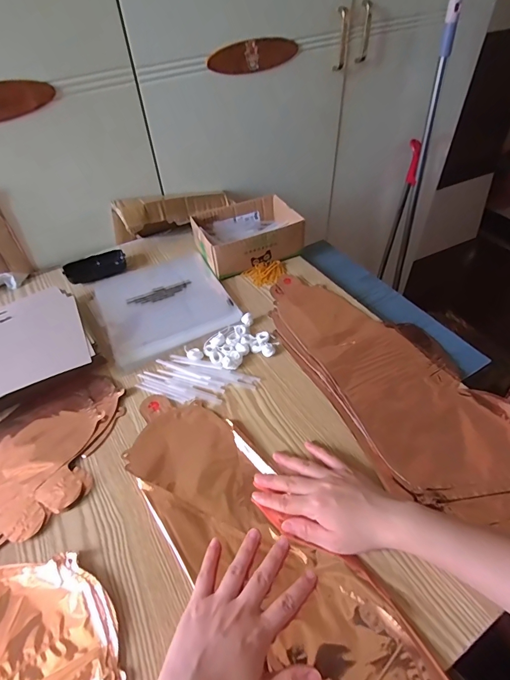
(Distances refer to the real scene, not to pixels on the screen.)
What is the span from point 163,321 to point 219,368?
14.5 centimetres

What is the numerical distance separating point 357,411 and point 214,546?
23.5 centimetres

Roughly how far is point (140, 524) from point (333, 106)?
0.95m

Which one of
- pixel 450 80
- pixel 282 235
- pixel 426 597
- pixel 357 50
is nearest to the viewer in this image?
pixel 426 597

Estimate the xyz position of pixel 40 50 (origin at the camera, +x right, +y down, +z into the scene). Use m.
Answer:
(-0.719, -0.969, 1.255)

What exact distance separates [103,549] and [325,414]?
29.3cm

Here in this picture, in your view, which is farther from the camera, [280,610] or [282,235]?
[282,235]

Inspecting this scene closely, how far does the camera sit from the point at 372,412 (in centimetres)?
48.5

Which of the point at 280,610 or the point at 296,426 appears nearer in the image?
the point at 280,610

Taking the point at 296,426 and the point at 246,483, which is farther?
the point at 296,426

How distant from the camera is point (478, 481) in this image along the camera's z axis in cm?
42.1

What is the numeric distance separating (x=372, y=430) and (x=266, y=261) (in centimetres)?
36.7

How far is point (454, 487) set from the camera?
417 millimetres

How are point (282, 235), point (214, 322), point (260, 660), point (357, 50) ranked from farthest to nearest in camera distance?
point (357, 50) > point (282, 235) > point (214, 322) > point (260, 660)

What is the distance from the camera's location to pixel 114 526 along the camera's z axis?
0.41m

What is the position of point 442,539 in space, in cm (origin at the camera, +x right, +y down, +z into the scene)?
(17.1, 18.2, 34.1)

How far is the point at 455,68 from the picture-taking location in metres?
1.07

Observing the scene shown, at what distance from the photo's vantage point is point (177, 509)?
16.12 inches

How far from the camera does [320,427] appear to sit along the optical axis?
476mm

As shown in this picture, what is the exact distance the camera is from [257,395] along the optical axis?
51.3 cm

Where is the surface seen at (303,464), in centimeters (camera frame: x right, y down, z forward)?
(5.5, 14.1, 42.5)

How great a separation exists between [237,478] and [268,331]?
9.32 inches

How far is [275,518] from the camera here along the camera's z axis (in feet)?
1.32
